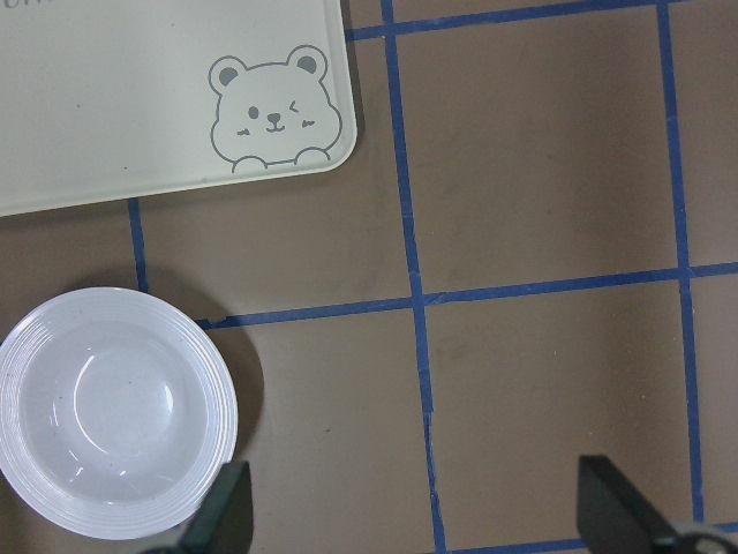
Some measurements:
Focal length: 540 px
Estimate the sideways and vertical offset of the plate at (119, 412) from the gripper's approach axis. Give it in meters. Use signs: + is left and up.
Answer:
(0.244, -0.103)
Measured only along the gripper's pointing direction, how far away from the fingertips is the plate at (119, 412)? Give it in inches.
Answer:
12.7
